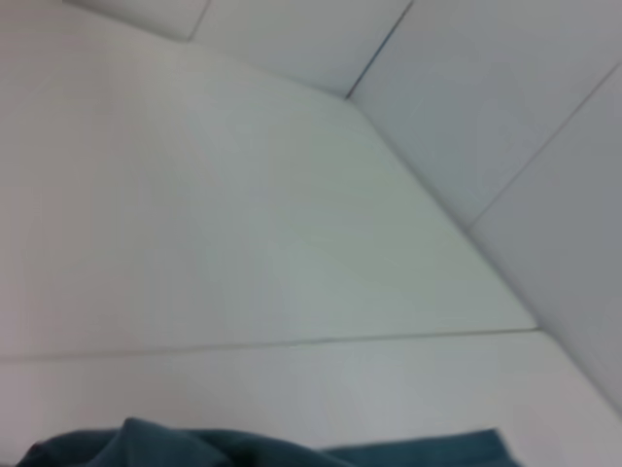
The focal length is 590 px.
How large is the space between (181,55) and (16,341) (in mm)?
579

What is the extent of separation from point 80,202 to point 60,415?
20.7 centimetres

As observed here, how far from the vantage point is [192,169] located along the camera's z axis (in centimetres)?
64.3

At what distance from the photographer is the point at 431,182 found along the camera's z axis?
1008mm

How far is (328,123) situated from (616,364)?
555mm

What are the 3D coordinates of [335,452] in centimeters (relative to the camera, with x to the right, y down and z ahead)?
(2.4, 16.4, 45.1)

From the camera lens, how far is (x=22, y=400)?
1.145 feet

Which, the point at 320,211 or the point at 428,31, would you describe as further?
the point at 428,31

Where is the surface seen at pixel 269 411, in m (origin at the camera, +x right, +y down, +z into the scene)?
(-0.026, 0.131, 0.447)

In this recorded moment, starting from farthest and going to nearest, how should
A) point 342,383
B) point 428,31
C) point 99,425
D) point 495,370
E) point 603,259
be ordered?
point 428,31 > point 603,259 > point 495,370 > point 342,383 > point 99,425

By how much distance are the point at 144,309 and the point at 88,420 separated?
107 millimetres

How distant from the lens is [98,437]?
35.3cm

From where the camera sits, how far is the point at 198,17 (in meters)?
0.87

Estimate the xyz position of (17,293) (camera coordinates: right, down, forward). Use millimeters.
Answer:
(-193, 38, 402)

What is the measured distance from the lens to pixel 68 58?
0.67 m

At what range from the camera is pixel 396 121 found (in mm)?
1065

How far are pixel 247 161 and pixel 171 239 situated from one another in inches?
8.74

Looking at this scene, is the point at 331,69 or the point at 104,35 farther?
the point at 331,69

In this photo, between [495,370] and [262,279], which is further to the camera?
[495,370]

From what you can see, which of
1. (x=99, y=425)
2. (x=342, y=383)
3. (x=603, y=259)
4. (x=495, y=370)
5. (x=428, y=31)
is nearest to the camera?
(x=99, y=425)

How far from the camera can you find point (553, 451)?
62.4cm

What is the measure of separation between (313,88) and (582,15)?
445 millimetres

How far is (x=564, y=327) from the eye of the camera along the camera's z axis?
0.84m
